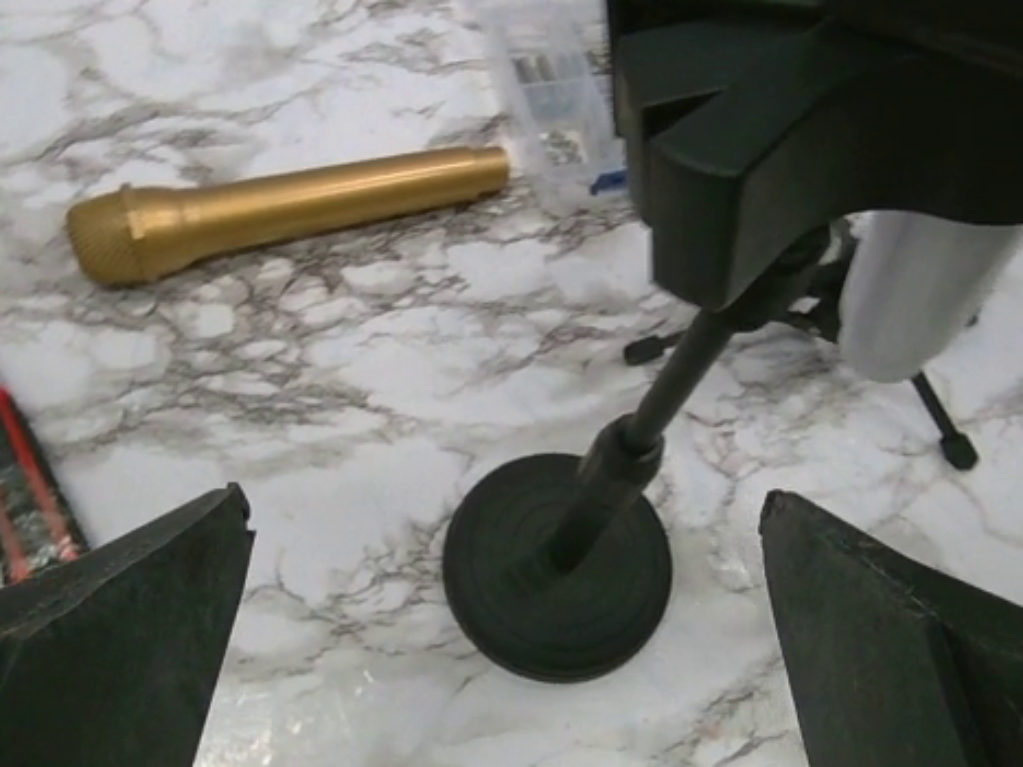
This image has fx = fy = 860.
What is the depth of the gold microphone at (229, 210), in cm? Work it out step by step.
Physical span ≈ 21.4 cm
Edges: (74, 249), (474, 149)
Span in pixels = √((474 - 74)² + (249 - 149)²) = 412 px
Distance from the camera = focal length × physical span / span in pixels = 860 × 21.4 / 412 = 44.7 cm
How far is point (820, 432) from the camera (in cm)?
47.0
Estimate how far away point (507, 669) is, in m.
0.385
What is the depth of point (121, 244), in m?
0.413
